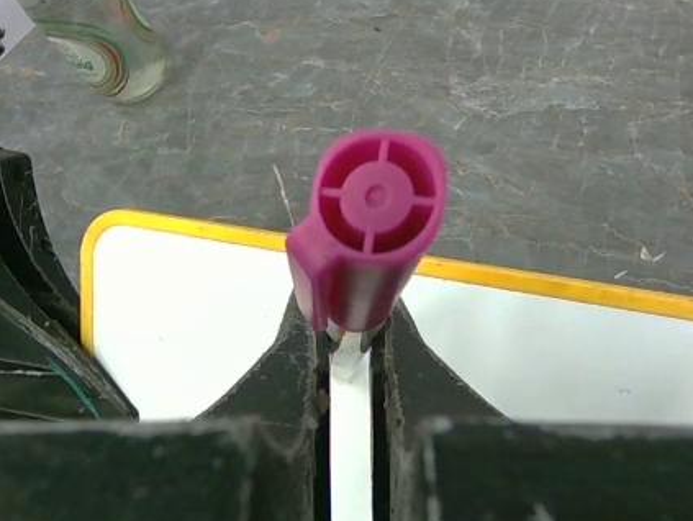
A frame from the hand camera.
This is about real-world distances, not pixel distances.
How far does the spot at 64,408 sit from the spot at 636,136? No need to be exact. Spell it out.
three hundred thirty-two millimetres

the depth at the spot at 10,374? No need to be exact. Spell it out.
two hundred forty-nine millimetres

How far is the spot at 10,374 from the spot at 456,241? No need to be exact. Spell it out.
two hundred thirty-six millimetres

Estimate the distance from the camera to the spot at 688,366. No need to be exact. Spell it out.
one hundred seventy-six millimetres

